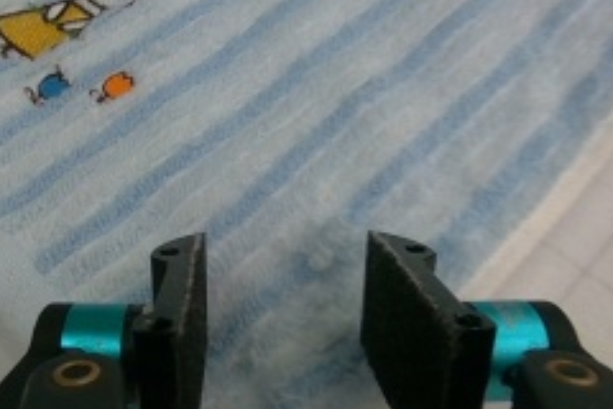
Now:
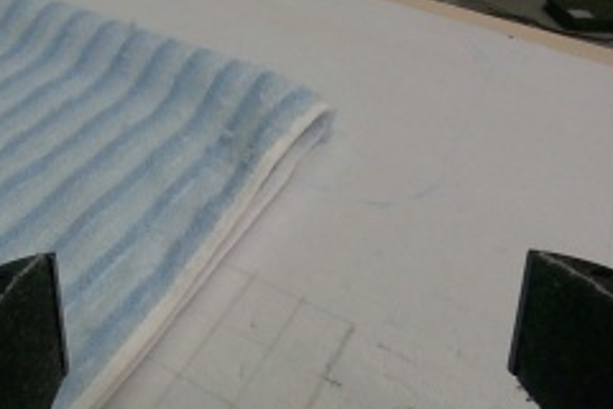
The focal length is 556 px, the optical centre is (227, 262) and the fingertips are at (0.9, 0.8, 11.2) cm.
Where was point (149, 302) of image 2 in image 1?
[557, 161]
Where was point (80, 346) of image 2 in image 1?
[462, 209]
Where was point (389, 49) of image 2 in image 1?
out of view
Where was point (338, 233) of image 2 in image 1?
out of view
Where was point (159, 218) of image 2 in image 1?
[553, 41]
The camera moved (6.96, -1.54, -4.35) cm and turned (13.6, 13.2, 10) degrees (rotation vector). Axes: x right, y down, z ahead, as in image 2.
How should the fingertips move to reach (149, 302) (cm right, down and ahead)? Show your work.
In image 1: (557, 161)
Lens distortion: small
Corrected for the turn = (557, 161) rotated by (-13.6, -13.2, -10) degrees = (389, 258)
Shift in x = 389 - 149 = 240 px
Pixels from centre = 389 - 227 = 162 px
Depth = (focal length · move right - pixels from centre · move ahead) / shift = (556 · 6.96 - 162 · (-4.35)) / 240 = (3869.76 - (-704.7)) / 240 = 4574.46 / 240 = 19.1 cm
Right of the camera = (x - centre x) · depth / focal length = (149 - 227) · 19.1 / 556 = -2.7 cm
Down from the camera = (y - centre y) · depth / focal length = (302 - 262) · 19.1 / 556 = 1.4 cm
From the fingertips = (right, down, depth) - fingertips = (-2.7, 1.4, 19.1) - (0.9, 0.8, 11.2) = (-3.6, 0.6, 7.9) cm
Between the fingers? no
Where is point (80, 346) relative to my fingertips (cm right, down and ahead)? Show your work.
In image 1: (462, 209)
Lens distortion: small
Corrected for the turn = (462, 209) rotated by (-13.6, -13.2, -10) degrees = (321, 314)
Shift in x = 321 - 80 = 241 px
Pixels from centre = 321 - 227 = 94 px
Depth = (focal length · move right - pixels from centre · move ahead) / shift = (556 · 6.96 - 94 · (-4.35)) / 241 = (3869.76 - (-408.9)) / 241 = 4278.66 / 241 = 17.8 cm
Right of the camera = (x - centre x) · depth / focal length = (80 - 227) · 17.8 / 556 = -4.7 cm
Down from the camera = (y - centre y) · depth / focal length = (346 - 262) · 17.8 / 556 = 2.7 cm
From the fingertips = (right, down, depth) - fingertips = (-4.7, 2.7, 17.8) - (0.9, 0.8, 11.2) = (-5.6, 1.9, 6.6) cm
Between the fingers? no
